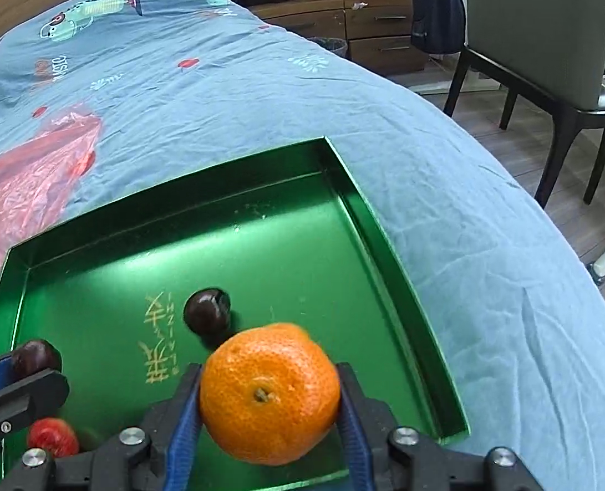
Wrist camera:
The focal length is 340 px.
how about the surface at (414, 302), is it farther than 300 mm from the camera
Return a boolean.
false
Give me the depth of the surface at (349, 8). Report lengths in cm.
123.3 cm
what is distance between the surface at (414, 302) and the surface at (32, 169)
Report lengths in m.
0.496 m
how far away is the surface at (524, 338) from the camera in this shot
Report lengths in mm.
160 mm
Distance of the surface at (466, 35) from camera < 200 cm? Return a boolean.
true
